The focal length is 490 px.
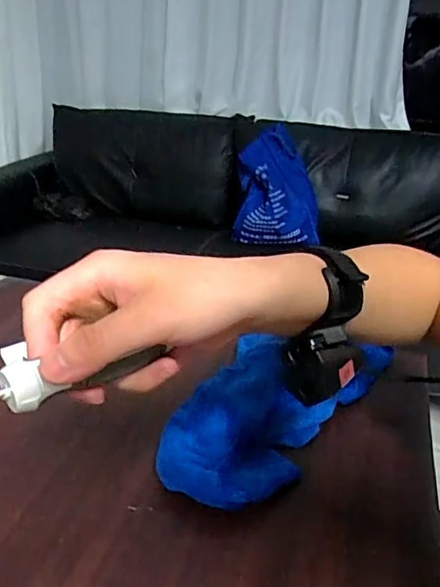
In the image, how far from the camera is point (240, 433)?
1.394 feet

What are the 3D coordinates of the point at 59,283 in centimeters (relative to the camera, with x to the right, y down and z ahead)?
(-7.9, -0.5, 24.1)

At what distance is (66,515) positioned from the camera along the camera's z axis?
1.260 ft

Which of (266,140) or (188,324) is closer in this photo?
(188,324)

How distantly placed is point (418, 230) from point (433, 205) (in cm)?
10.0

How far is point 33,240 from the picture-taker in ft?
6.517

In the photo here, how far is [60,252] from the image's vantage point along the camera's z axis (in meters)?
2.041

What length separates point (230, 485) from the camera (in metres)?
0.388

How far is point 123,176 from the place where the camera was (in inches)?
80.90

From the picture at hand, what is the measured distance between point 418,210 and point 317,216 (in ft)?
1.276

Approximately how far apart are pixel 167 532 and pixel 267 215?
4.500ft

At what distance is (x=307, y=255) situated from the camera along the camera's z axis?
1.028 ft

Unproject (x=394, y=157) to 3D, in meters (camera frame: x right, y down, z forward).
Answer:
(0.610, -0.474, 1.715)

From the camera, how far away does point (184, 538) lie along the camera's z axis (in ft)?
1.221

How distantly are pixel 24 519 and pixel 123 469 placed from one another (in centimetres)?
8.4

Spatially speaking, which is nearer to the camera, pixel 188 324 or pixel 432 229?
pixel 188 324

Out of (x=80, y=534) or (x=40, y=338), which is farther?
(x=80, y=534)

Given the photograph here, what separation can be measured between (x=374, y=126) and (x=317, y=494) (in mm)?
1747

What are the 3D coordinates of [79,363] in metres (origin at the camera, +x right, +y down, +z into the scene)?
(-0.061, 0.031, 0.212)

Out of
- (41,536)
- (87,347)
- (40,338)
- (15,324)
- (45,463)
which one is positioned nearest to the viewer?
(87,347)

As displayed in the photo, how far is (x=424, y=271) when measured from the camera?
38.0 centimetres

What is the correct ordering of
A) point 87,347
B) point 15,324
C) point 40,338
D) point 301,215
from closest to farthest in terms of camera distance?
point 87,347 → point 40,338 → point 15,324 → point 301,215

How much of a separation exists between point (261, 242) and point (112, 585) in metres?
1.354
